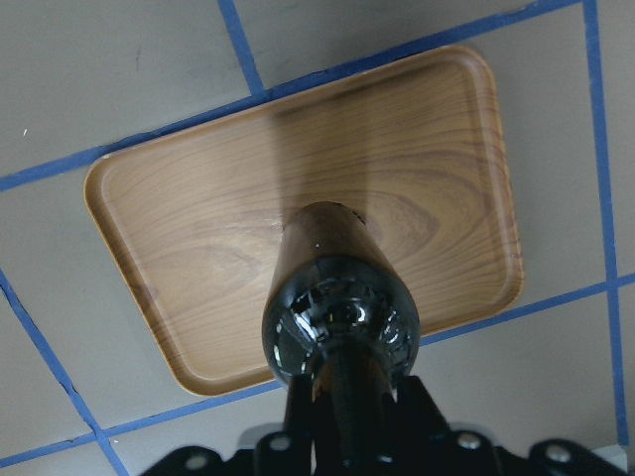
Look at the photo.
wrist cam up-down from the gripper's centerline to the brown wooden tray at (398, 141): 110 mm up
required lateral move for the brown wooden tray: Right
tool tip to the brown wooden tray along axis: 200 mm
